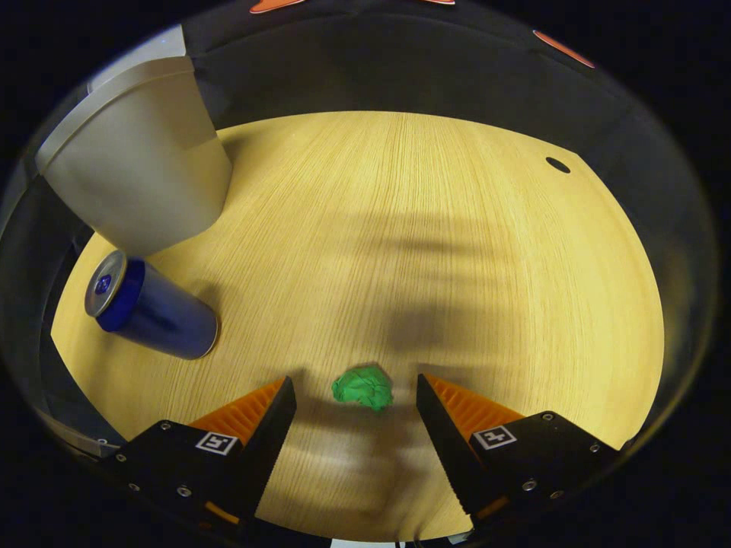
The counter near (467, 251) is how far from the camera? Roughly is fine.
21 cm, roughly.
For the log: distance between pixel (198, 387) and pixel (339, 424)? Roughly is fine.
It comes to 13 cm.
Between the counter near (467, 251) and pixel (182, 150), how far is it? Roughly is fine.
Straight line: 31 cm.
